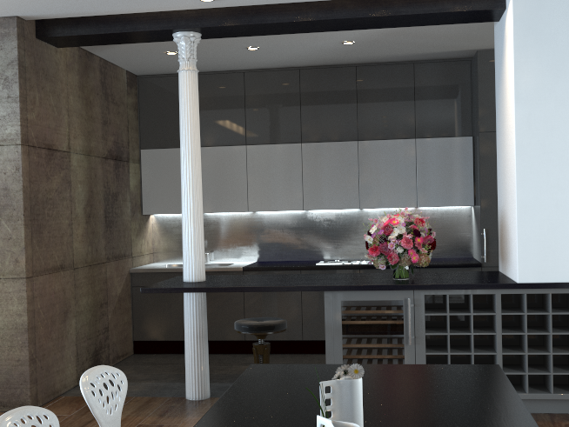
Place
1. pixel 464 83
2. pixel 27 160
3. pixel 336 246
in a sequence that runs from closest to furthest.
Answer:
pixel 27 160
pixel 464 83
pixel 336 246

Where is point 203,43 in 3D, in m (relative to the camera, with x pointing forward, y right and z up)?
(6.98, -0.73, 1.53)

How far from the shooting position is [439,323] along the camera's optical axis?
18.8ft

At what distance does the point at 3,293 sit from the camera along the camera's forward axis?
5.86 m

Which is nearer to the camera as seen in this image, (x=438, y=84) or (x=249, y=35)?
(x=249, y=35)

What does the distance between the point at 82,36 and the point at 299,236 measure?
349 centimetres

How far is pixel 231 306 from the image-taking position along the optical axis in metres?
7.92

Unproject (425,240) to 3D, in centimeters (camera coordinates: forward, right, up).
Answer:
(568, 103, -20)

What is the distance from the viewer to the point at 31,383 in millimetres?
5861

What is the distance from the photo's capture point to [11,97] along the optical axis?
5.83m

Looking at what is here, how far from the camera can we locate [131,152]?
8.24 m

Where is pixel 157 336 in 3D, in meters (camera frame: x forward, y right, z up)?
(8.05, -1.32, -1.28)

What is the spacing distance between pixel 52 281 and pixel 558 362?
3.98 metres

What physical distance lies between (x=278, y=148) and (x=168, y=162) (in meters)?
1.23

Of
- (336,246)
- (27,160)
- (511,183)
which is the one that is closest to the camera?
(511,183)

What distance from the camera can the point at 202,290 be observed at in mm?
5643

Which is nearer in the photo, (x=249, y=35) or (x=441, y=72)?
(x=249, y=35)

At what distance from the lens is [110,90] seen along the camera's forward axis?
767cm

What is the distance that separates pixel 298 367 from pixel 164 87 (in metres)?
5.36

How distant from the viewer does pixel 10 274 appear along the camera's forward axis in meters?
5.85

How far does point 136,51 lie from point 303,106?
6.23ft

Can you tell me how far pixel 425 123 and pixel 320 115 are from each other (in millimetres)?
1104

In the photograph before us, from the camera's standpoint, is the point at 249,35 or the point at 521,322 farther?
the point at 249,35
